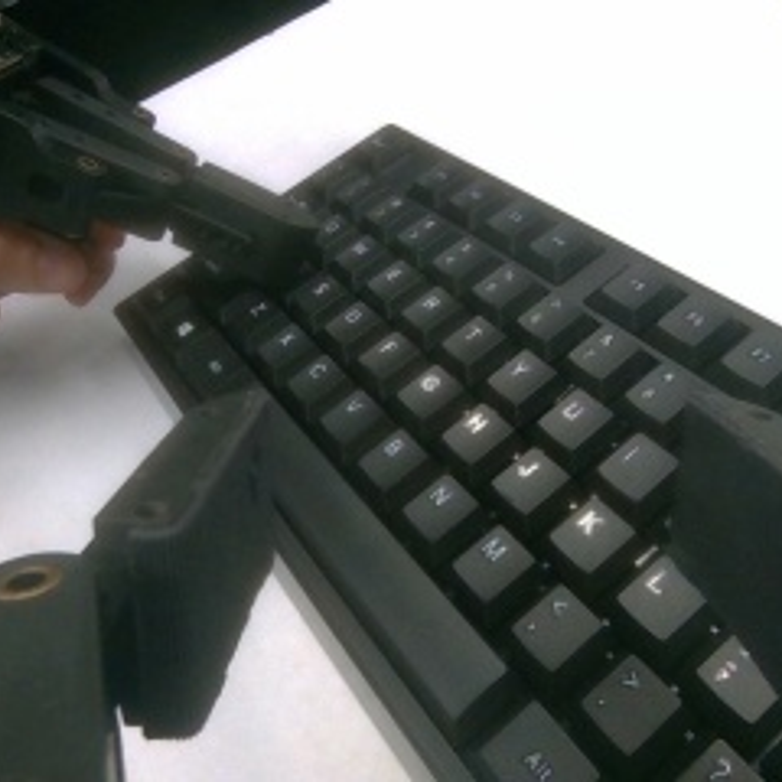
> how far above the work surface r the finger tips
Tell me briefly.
To bring its tips level with the work surface, the hand must descend 7.0 cm.
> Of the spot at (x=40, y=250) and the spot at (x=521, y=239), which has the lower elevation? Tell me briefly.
Of the spot at (x=40, y=250) and the spot at (x=521, y=239), the spot at (x=521, y=239) is lower.
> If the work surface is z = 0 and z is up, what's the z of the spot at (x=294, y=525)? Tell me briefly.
The spot at (x=294, y=525) is 1.6 cm above the work surface.
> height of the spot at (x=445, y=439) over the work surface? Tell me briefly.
The spot at (x=445, y=439) is 2.0 cm above the work surface.
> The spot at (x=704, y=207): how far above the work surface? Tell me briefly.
The spot at (x=704, y=207) is 0.0 cm above the work surface.
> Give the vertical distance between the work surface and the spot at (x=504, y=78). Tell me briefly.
Relative to the work surface, the height of the spot at (x=504, y=78) is 0.0 cm.
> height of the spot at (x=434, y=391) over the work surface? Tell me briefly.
Measured up from the work surface, the spot at (x=434, y=391) is at 2.1 cm.
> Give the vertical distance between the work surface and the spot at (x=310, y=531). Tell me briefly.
The spot at (x=310, y=531) is 1.7 cm above the work surface.
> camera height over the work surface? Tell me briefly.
The lens's height over the work surface is 16.0 cm.
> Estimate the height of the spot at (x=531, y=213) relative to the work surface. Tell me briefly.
Measured up from the work surface, the spot at (x=531, y=213) is at 2.3 cm.
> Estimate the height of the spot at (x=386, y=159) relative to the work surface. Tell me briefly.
Relative to the work surface, the height of the spot at (x=386, y=159) is 2.0 cm.
